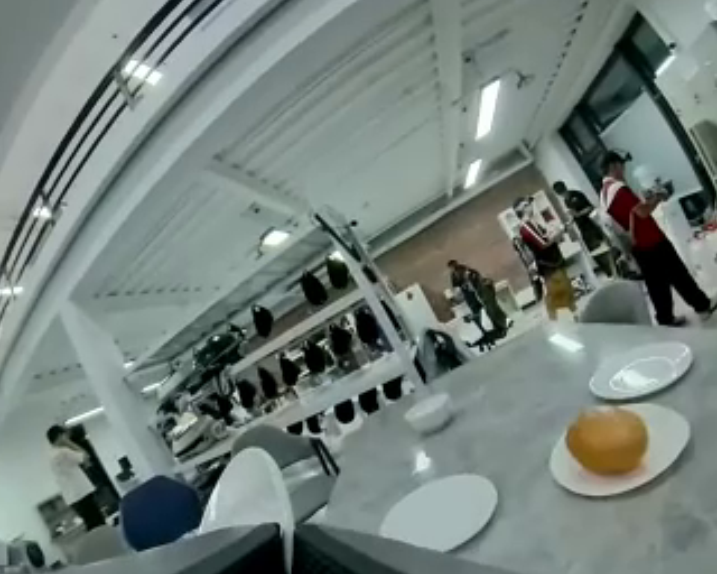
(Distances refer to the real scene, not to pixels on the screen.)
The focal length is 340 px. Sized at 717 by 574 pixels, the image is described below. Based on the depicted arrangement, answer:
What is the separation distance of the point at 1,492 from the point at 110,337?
11.879 ft

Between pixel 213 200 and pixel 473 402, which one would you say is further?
pixel 213 200

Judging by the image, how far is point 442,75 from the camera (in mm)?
2984

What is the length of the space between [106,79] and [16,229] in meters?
1.77

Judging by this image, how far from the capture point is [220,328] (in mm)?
2558

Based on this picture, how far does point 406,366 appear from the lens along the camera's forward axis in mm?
1623

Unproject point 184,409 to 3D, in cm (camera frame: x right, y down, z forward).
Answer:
(-111.8, 77.1, 190.2)

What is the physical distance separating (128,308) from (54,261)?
50.98 inches

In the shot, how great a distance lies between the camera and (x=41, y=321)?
2204 millimetres

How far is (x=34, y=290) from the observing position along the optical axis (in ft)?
6.86

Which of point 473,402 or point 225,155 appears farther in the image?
point 225,155

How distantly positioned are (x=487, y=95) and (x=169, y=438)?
4.07 m

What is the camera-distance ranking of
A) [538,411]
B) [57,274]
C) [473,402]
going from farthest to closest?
[57,274], [473,402], [538,411]

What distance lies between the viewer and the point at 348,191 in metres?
4.42

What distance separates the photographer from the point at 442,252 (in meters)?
5.45

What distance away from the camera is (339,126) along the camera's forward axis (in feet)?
9.92

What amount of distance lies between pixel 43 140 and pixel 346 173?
3.04 meters

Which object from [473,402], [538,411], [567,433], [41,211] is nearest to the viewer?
[567,433]

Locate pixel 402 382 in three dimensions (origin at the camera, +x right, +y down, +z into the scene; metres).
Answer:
(0.302, 0.623, 2.209)

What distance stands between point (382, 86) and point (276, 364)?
2.46 meters

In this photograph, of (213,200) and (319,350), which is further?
(213,200)

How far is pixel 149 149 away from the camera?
72.95 inches

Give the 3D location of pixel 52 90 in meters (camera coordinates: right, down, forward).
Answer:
(-2.211, -1.672, 1.878)
